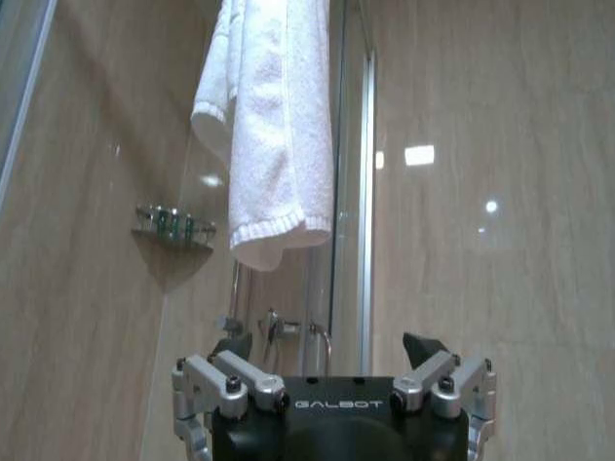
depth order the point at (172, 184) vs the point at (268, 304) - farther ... The point at (172, 184)
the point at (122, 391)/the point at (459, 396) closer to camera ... The point at (459, 396)
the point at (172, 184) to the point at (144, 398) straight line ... 651 millimeters
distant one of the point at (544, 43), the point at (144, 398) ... The point at (144, 398)
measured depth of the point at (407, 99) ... 1170 millimeters
